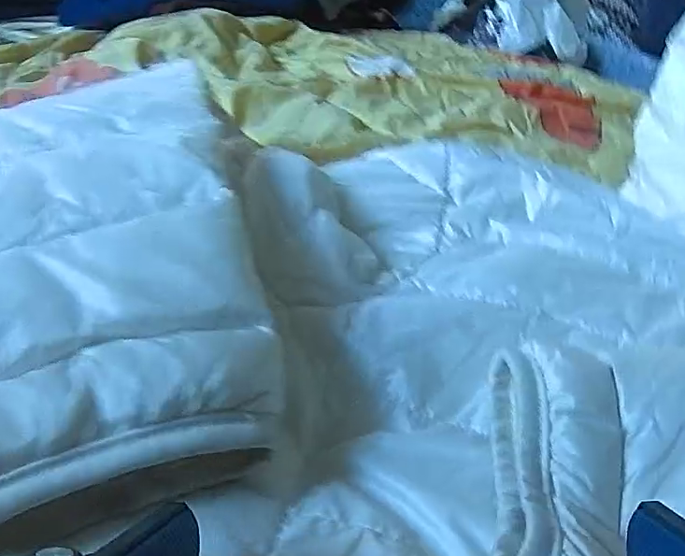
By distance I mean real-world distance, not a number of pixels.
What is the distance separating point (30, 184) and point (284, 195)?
0.095 meters

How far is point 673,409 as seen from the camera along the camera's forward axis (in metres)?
0.226

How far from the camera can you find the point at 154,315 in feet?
0.601

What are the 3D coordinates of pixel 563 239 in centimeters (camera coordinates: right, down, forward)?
(9.8, -1.8, 30.1)

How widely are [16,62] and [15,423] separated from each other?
524 mm

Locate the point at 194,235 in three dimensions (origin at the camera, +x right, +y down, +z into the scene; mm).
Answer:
(-44, -13, 205)

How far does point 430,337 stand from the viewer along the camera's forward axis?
0.236 metres

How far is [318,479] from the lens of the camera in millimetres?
188

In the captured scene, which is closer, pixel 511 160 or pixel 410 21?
pixel 511 160

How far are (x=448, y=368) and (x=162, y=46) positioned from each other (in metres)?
0.393

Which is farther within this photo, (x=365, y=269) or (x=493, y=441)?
(x=365, y=269)

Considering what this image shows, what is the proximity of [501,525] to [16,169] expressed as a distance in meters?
0.203

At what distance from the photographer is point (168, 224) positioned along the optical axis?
20.8cm

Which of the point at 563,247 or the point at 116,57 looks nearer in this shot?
the point at 563,247

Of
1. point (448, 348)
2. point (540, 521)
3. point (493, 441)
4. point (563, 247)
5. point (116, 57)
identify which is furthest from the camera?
point (116, 57)

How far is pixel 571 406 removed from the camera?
223 millimetres

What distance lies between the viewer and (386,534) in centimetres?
17.7

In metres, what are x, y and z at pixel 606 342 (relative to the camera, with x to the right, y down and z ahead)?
(0.098, 0.023, 0.247)

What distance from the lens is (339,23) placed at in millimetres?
678

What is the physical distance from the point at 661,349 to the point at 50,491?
0.712 ft

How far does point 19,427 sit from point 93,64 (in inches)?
15.09

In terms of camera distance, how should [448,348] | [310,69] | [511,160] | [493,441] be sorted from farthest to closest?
1. [310,69]
2. [511,160]
3. [448,348]
4. [493,441]

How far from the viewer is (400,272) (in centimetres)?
26.8
